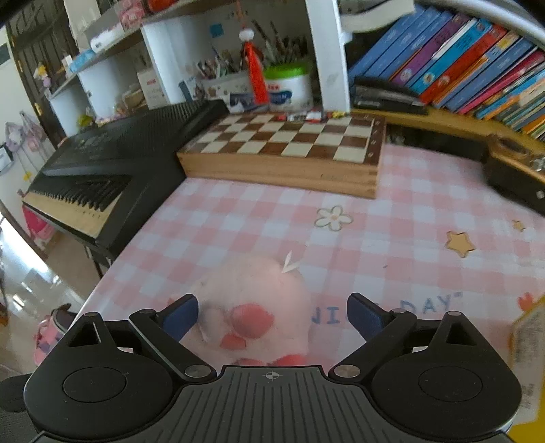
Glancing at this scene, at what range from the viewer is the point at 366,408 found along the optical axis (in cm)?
4.2

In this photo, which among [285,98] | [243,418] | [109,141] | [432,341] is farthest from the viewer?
[109,141]

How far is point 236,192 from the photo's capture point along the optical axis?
0.325 meters

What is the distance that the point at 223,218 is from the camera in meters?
0.293

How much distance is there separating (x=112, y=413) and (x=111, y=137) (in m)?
0.666

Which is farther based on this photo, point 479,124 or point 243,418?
point 479,124

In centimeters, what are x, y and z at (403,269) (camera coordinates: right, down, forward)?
(11.5, 2.9, 20.5)

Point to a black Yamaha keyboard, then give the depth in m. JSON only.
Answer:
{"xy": [102, 170], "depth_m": 0.439}

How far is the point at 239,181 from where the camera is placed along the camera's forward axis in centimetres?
33.7

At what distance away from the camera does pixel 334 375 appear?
0.055 meters

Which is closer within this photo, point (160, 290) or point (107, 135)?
point (160, 290)

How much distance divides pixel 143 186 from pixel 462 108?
1.758 feet

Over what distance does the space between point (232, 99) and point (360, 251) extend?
0.460m

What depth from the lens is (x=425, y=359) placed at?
0.054 metres

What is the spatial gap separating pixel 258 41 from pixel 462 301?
64.4 cm

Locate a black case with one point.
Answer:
[511, 170]

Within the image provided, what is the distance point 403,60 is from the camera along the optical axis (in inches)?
11.83

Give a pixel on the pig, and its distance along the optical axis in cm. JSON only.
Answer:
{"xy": [259, 307], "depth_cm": 12.6}

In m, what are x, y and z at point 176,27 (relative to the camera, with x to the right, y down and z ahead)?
(-0.247, -0.529, 0.448)

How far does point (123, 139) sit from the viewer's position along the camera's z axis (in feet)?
1.535

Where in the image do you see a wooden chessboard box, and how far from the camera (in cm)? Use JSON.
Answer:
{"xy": [290, 153], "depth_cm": 27.8}
